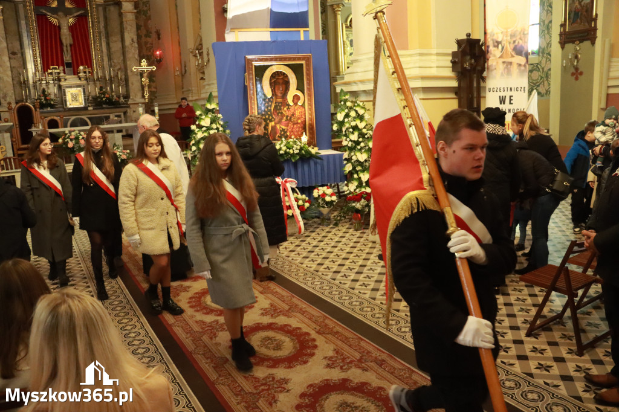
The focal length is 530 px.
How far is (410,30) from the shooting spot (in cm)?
822

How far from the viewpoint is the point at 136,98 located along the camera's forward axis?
60.6ft

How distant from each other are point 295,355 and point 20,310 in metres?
2.14

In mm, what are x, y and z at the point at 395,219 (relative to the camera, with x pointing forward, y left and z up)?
(2258, -364, -57)

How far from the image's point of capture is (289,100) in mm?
8664

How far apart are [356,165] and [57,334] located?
267 inches

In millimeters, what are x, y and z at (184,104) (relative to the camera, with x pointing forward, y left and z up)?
(14344, 3367, 2718)

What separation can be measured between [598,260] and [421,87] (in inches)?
211

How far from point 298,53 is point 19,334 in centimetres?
737

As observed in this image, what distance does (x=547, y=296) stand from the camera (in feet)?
13.0

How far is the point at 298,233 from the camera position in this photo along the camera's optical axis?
7.77 m

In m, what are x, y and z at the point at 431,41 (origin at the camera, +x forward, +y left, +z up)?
(8.16, -1.87, 2.51)

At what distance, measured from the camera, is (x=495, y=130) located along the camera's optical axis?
4574 mm

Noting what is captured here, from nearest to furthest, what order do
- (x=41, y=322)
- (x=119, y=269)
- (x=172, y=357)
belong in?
(x=41, y=322)
(x=172, y=357)
(x=119, y=269)

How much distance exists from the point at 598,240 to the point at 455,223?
1.28 meters

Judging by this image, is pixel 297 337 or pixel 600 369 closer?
pixel 600 369

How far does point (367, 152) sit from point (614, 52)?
19.6 ft

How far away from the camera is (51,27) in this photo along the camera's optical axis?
18.2 meters

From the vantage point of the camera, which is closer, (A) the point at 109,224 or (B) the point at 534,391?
(B) the point at 534,391

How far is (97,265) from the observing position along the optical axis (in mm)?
5352

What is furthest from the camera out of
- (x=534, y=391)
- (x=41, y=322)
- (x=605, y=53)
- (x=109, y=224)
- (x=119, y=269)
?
(x=605, y=53)

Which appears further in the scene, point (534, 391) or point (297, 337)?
point (297, 337)

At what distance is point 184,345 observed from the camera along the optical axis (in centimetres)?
426
